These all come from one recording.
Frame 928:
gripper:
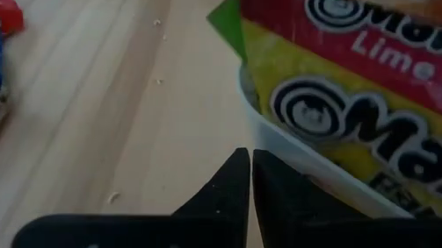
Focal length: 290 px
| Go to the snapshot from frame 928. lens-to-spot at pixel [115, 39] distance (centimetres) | 24.0 |
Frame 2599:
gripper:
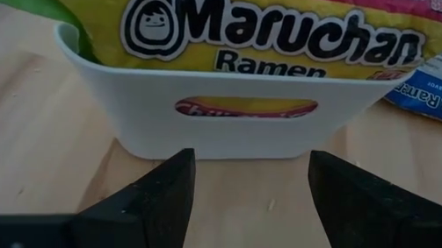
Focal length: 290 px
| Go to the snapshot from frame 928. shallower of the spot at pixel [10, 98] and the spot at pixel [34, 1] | spot at pixel [10, 98] |
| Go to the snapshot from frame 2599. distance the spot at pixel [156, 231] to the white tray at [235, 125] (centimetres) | 6.5 |
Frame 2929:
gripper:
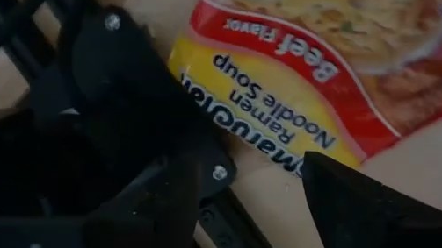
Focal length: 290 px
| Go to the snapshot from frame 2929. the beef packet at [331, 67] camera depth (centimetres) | 11.7 |
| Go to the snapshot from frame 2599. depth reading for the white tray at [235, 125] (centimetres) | 12.4 |
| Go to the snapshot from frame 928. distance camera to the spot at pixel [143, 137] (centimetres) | 18.4 |
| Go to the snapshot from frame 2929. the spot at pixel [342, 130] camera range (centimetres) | 12.9 |
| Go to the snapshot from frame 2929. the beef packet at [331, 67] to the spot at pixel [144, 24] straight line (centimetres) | 12.0 |
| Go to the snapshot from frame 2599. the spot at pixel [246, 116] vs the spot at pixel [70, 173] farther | spot at pixel [70, 173] |
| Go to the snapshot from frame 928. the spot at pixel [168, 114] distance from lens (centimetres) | 19.3 |
